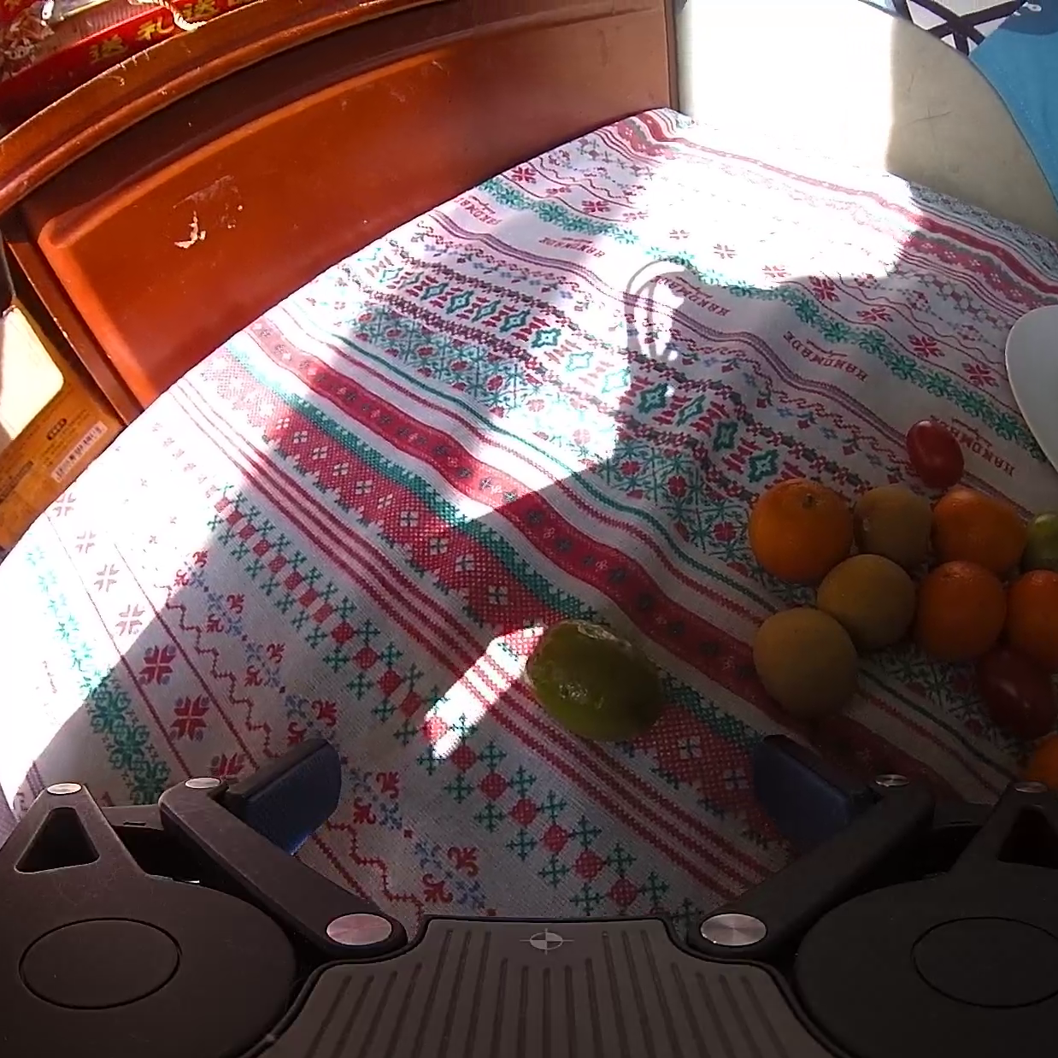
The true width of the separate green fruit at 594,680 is 3.5 centimeters.
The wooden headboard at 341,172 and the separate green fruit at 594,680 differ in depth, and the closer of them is the separate green fruit.
